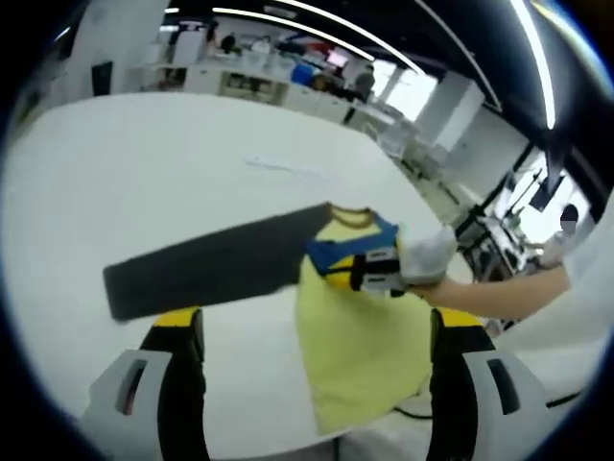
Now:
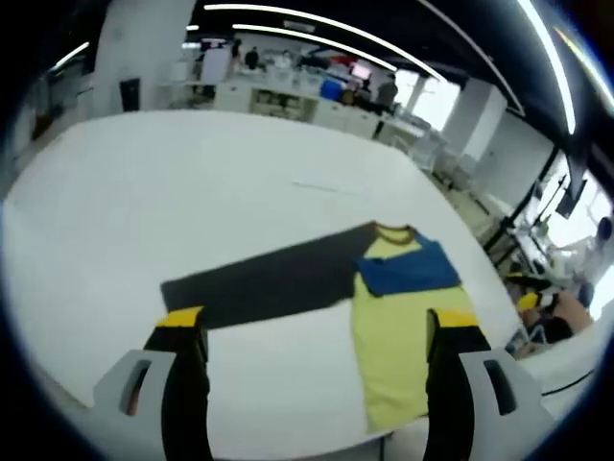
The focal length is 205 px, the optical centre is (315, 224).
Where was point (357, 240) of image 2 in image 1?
[308, 221]
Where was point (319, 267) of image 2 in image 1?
[264, 249]
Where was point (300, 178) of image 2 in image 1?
[254, 157]
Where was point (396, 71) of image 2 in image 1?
[373, 61]
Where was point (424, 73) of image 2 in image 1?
[402, 64]
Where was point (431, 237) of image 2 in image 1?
[392, 221]
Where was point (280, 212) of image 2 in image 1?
[228, 192]
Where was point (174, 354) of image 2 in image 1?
on the gripper
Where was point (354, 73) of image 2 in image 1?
[329, 60]
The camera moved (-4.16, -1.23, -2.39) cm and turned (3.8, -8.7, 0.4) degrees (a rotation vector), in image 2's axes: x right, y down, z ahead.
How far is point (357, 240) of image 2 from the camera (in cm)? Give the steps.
In image 1: (308, 221)
Lens distortion: small
Corrected for the turn = (308, 221) rotated by (-3.8, 8.7, -0.4) degrees = (339, 235)
Disparity in x = 339 - 357 = -18 px
Pixels from centre = 339 - 315 = 24 px
Depth = (focal length * move right - pixels from centre * move ahead) / disparity = (205 * (-4.16) - 24 * (-2.39)) / (-18) = (-852.8 - (-57.36)) / (-18) = -795.44 / (-18) = 44.2 cm
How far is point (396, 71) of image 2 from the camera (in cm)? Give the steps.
In image 1: (373, 61)
Lens distortion: too large to triangulate
Depth: about 528.7 cm
